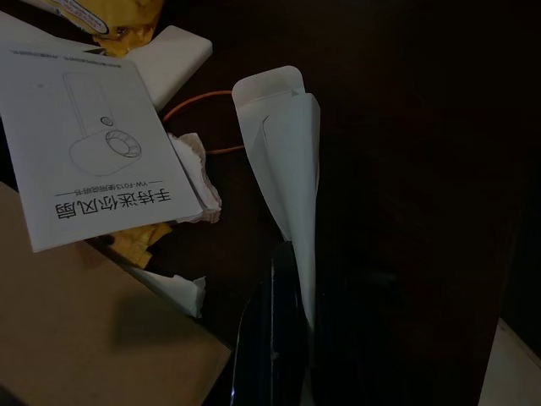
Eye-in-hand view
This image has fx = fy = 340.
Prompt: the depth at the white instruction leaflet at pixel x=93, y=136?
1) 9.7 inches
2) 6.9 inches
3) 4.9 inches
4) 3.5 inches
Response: 3

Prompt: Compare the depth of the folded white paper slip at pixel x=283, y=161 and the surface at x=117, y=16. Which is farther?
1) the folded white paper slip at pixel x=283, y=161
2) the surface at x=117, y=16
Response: 2

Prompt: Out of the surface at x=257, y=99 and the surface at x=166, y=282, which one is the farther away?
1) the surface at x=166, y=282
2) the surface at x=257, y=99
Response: 2

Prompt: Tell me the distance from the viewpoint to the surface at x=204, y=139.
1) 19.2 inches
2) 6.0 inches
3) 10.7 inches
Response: 2

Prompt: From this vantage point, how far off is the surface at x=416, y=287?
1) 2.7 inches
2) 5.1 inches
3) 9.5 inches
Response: 2

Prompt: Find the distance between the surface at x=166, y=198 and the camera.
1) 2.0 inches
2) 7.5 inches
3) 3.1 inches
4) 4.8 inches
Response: 4

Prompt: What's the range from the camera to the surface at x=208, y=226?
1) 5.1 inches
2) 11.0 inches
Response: 1

